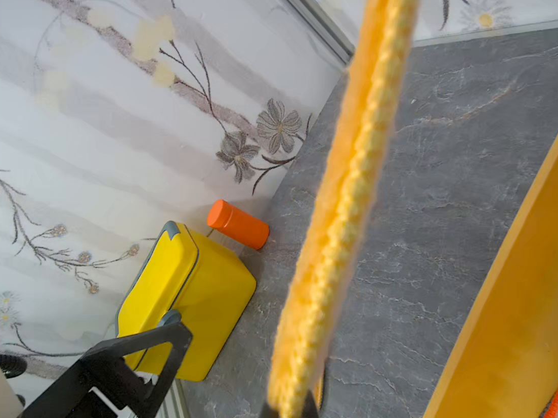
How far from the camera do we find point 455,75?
1.543 feet

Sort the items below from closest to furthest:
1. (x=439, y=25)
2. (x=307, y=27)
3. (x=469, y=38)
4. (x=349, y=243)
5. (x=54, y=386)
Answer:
(x=349, y=243)
(x=54, y=386)
(x=469, y=38)
(x=439, y=25)
(x=307, y=27)

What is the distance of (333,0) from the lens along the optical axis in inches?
25.68

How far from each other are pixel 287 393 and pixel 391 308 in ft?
1.146

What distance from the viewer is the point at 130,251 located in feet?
2.258

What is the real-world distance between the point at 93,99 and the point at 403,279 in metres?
0.559

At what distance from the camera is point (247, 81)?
0.701 metres

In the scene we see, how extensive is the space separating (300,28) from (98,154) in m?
0.458

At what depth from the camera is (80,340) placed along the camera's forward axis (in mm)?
691

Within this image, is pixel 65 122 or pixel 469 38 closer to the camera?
pixel 469 38

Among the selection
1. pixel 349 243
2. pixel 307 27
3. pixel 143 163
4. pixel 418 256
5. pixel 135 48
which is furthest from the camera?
pixel 307 27

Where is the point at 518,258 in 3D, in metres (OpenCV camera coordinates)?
(0.181, 0.035, 0.255)

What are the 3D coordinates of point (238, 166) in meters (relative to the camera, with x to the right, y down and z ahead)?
(-0.086, -0.086, 0.742)

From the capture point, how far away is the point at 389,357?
1.207 ft

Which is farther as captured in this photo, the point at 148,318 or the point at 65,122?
the point at 65,122

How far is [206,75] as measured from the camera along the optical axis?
66.5 centimetres

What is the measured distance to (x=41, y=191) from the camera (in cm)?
59.2

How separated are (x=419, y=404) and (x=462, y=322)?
0.085 meters

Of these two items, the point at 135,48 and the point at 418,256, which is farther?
the point at 135,48

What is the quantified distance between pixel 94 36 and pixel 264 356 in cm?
55.1

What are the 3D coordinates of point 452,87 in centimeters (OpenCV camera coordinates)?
(23.5, -15.3, 46.7)

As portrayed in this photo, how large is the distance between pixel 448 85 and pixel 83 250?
668 mm

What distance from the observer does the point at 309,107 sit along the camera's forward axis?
0.772 m
